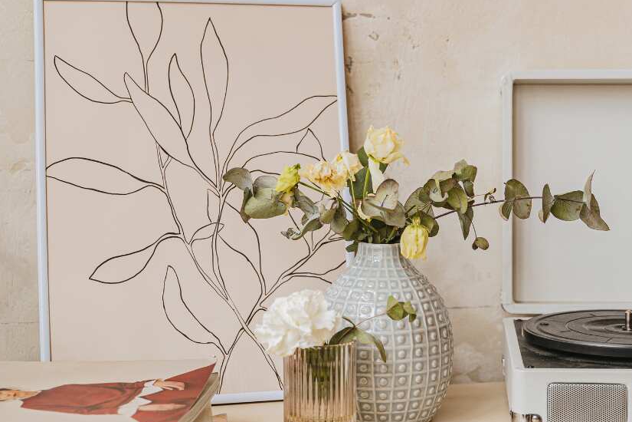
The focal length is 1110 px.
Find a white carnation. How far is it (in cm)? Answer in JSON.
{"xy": [296, 323], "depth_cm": 98.6}
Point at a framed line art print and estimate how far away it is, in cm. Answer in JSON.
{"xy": [171, 166], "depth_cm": 120.4}
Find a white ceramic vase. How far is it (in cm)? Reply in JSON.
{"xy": [402, 340], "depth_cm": 107.3}
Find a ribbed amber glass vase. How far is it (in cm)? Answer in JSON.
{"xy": [321, 401], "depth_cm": 101.7}
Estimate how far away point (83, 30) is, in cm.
119.6
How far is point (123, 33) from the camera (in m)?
1.20
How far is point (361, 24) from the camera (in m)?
1.26
